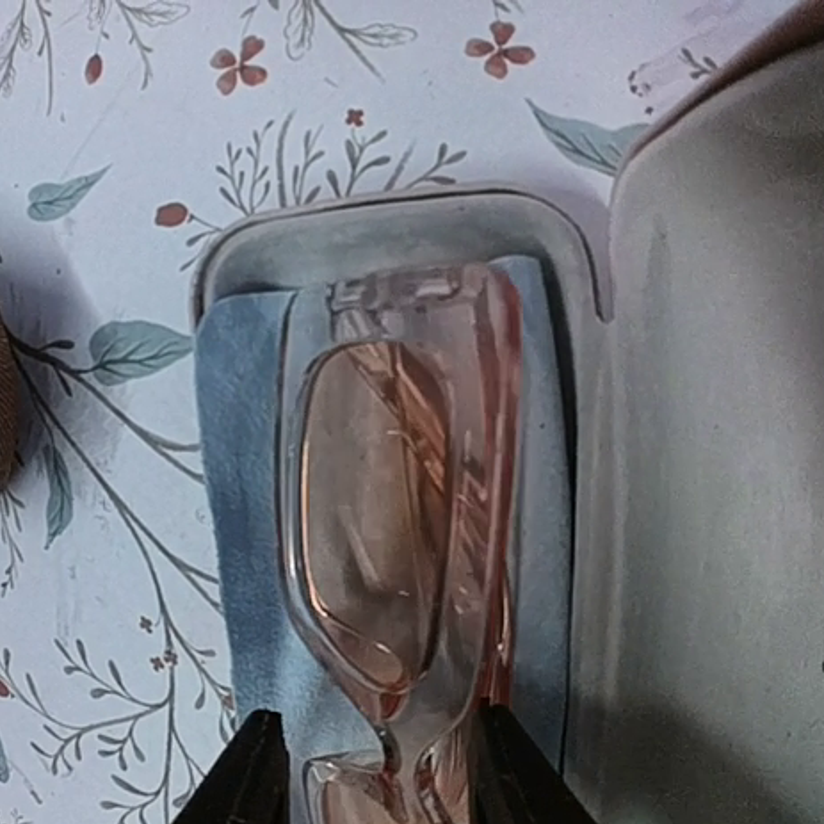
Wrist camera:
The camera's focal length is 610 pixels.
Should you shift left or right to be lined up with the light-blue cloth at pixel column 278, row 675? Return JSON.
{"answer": "left"}

